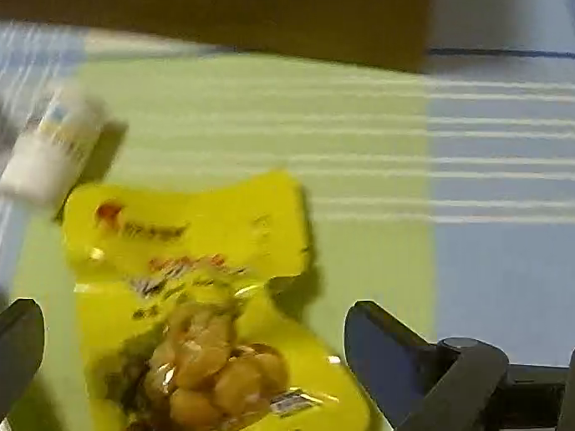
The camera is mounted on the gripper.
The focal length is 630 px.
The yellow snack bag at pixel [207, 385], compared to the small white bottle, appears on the right side in the image.
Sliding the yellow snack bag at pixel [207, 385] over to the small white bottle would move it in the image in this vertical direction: up.
